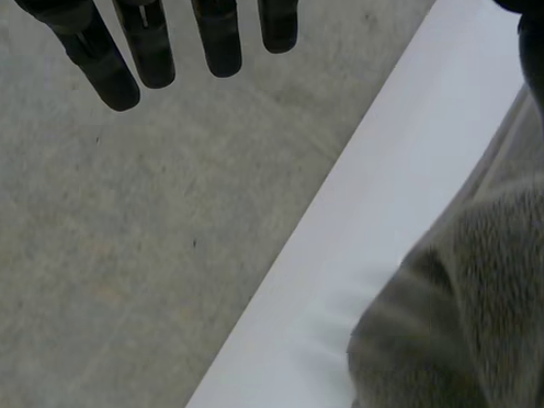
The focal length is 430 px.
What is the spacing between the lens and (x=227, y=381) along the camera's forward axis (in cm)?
47.1

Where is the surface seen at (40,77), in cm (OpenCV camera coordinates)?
(-26.2, -14.4, 50.0)

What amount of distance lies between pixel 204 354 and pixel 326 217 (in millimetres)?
226

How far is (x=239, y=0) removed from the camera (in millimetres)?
587

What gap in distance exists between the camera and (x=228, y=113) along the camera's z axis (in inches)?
22.39

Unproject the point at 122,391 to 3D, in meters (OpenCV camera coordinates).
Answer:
(-0.173, 0.217, 0.498)

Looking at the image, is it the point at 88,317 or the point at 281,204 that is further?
the point at 281,204

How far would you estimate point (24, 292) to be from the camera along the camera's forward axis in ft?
1.56

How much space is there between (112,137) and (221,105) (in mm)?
140

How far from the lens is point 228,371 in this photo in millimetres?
482

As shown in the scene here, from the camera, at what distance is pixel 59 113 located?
504 millimetres

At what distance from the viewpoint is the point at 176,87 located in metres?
0.55

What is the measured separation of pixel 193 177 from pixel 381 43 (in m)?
0.35

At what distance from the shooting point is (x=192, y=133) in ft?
1.81

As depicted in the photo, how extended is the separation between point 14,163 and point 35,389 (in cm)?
24.9

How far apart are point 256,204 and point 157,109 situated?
171 mm

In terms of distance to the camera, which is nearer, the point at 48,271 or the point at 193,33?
the point at 48,271

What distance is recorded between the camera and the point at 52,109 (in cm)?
50.2

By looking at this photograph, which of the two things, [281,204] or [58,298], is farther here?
[281,204]

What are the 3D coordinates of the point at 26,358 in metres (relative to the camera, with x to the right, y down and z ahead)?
(-0.266, 0.168, 0.471)

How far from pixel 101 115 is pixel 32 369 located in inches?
11.59
